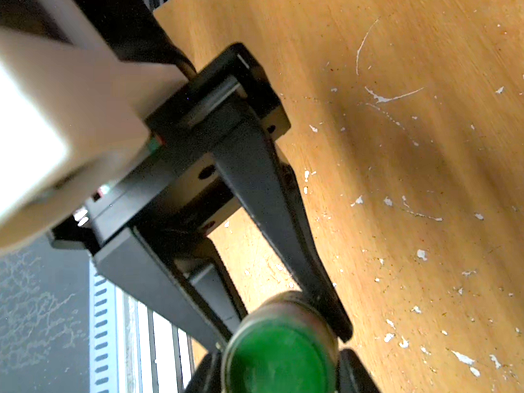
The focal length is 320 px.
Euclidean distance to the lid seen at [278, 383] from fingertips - 0.8 cm
